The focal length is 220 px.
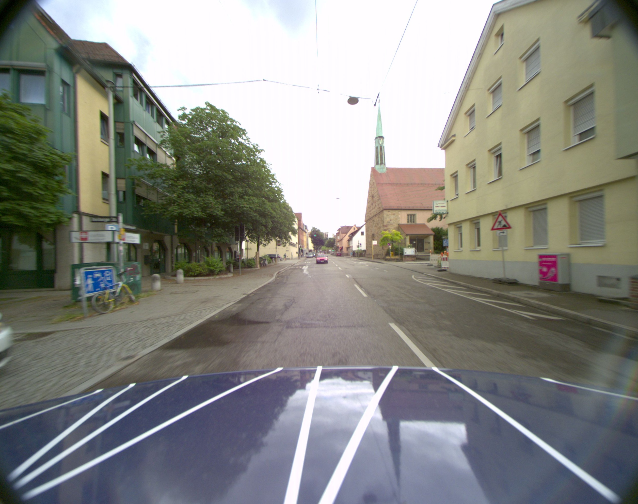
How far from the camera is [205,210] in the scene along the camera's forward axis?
1295 cm

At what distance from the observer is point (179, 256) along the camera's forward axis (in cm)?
2063

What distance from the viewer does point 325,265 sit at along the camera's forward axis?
27.0m

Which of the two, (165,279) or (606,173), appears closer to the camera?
(606,173)

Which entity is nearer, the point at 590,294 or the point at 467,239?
the point at 590,294

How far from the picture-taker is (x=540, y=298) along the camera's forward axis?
7.12m

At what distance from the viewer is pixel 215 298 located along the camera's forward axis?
872 cm

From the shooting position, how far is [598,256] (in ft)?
20.7

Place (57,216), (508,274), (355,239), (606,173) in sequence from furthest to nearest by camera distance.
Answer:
1. (355,239)
2. (508,274)
3. (57,216)
4. (606,173)

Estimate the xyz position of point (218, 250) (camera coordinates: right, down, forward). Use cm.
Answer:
(-1577, -55, 3484)

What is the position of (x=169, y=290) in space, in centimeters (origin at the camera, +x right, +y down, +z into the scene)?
(-706, 169, 1046)

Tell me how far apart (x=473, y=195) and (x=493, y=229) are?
10.4 feet

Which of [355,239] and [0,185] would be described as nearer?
[0,185]

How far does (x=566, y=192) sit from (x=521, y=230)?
206cm

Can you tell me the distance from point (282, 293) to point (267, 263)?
18.5 m

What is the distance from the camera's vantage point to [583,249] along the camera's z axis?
691 centimetres

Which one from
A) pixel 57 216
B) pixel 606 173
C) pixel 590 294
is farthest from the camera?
pixel 57 216

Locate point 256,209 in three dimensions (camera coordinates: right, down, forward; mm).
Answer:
(-4105, -2913, 14421)

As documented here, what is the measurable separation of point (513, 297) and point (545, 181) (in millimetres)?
4143

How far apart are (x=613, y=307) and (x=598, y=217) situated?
275 cm

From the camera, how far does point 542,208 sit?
808 centimetres

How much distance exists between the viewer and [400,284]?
37.2 feet

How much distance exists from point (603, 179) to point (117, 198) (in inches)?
794
